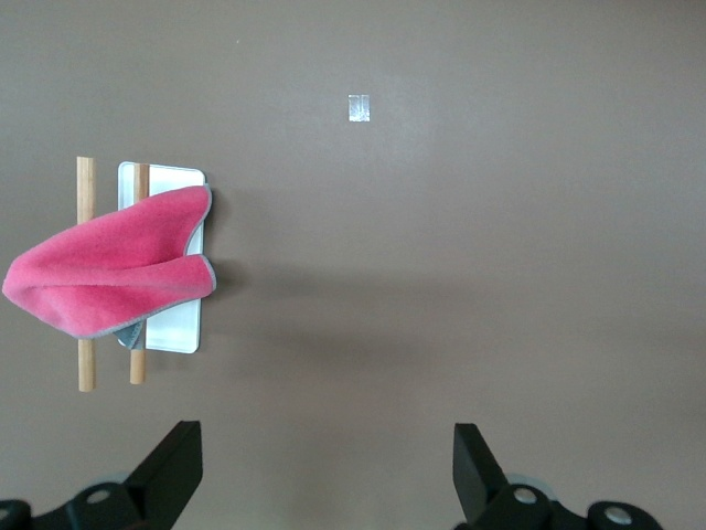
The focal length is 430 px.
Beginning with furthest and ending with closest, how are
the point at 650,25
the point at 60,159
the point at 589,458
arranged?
1. the point at 589,458
2. the point at 60,159
3. the point at 650,25

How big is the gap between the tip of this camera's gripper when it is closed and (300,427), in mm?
458

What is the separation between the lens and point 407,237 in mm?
536

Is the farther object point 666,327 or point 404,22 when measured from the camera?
point 666,327

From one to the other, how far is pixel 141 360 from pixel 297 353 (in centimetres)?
18.7

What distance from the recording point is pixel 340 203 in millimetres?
530

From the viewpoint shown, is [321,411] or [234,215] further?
[321,411]

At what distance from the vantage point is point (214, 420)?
590 mm

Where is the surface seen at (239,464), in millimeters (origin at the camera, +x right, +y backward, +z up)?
(-165, -602, -276)

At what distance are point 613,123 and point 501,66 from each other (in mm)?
151

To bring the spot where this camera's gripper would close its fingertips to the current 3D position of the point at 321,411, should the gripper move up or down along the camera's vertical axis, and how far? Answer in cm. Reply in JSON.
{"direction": "down", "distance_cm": 13.1}

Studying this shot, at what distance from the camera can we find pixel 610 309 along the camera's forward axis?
0.548 metres

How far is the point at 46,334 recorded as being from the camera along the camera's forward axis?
1.876 feet

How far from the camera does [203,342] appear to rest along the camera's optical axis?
56.9 centimetres

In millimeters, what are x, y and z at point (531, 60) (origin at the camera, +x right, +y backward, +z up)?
(203, -494, 244)

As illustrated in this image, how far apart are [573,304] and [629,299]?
72 mm

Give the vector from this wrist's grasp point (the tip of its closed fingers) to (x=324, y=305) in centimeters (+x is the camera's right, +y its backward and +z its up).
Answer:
(-3.1, -39.1, 1.6)

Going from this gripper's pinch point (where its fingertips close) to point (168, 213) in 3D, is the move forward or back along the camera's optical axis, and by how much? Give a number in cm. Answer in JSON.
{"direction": "forward", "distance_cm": 28.8}

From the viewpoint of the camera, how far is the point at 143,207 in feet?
1.418

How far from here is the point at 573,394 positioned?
0.571 m

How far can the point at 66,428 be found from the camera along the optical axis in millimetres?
599

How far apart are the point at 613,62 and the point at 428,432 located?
0.514 meters

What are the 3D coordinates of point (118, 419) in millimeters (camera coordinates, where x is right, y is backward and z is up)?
(-333, -594, -209)

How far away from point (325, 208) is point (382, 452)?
0.344m

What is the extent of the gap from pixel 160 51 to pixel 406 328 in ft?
1.480

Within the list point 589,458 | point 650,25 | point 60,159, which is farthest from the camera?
point 589,458

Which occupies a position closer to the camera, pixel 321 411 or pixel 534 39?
pixel 534 39
